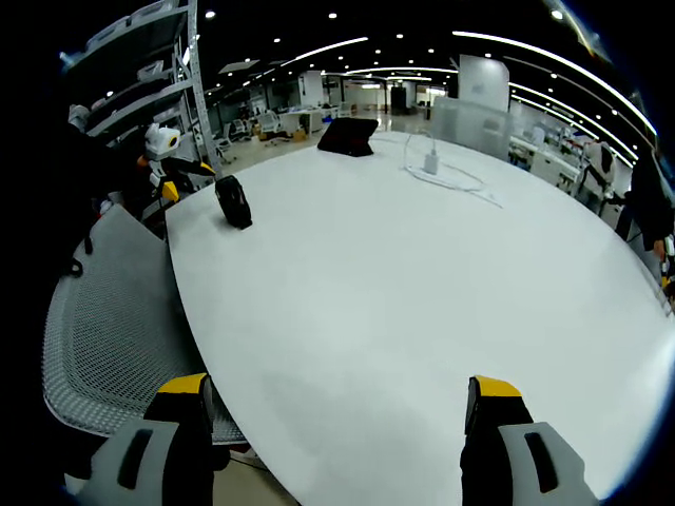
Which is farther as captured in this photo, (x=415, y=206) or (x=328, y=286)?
(x=415, y=206)

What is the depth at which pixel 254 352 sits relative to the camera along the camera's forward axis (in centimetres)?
20.2

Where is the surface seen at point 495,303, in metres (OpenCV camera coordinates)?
(0.189, 0.042, 0.222)

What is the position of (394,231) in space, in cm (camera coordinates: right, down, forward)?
(8.4, -5.6, 32.9)

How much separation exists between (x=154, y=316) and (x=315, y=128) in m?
4.437

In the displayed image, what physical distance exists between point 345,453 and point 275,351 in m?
0.117

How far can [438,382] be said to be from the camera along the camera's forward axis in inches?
6.64

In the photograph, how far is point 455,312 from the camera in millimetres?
220

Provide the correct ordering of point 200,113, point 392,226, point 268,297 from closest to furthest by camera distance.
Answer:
point 268,297 < point 392,226 < point 200,113

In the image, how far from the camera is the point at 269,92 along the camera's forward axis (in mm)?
4208

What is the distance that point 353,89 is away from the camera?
4.353m

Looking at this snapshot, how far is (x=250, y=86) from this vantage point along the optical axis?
12.874ft

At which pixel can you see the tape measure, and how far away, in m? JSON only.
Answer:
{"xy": [233, 201], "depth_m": 0.355}

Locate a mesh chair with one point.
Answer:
(107, 317)

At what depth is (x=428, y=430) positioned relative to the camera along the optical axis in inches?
5.43

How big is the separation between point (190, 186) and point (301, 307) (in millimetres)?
1203

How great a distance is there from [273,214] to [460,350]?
364 mm

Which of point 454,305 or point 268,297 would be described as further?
point 268,297

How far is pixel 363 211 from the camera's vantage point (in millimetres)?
377
